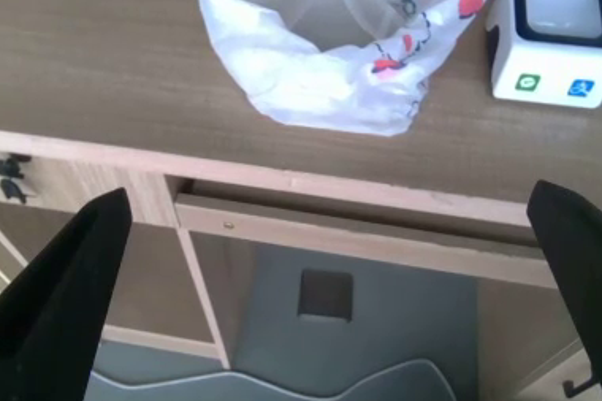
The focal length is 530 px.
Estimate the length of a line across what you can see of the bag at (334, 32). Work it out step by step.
Actual size ≈ 22.4 cm
Opposite edges: (208, 32), (461, 32)
Apparent size = 461 - 208 = 253 px
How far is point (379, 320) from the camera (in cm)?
112.8
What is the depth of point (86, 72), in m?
0.494
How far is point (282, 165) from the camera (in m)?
0.434
